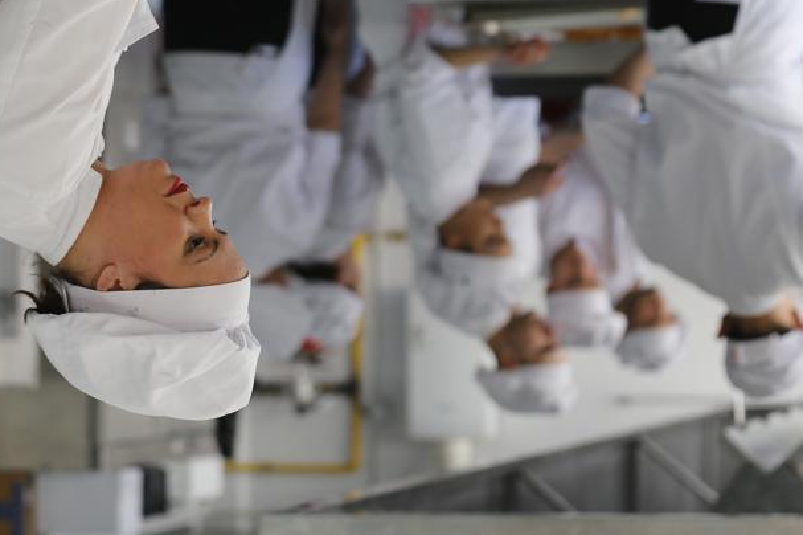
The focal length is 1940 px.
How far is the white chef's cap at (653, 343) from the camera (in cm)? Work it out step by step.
Opposite edges: (615, 353), (683, 341)
True size ≈ 24.1 cm
Size in the image = √((683 - 615)² + (353 - 341)²) = 69 px
Distance = focal length × true size / size in the image = 1940 × 24.1 / 69 = 677.6 cm
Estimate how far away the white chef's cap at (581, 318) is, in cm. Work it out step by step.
Opposite edges: (548, 318), (624, 318)
True size ≈ 25.3 cm
Size in the image = 624 - 548 = 76 px
Distance = focal length × true size / size in the image = 1940 × 25.3 / 76 = 645.8 cm
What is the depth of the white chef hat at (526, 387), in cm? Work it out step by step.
Opposite edges: (479, 386), (574, 377)
True size ≈ 30.0 cm
Size in the image = √((574 - 479)² + (386 - 377)²) = 95 px
Distance = focal length × true size / size in the image = 1940 × 30.0 / 95 = 612.6 cm
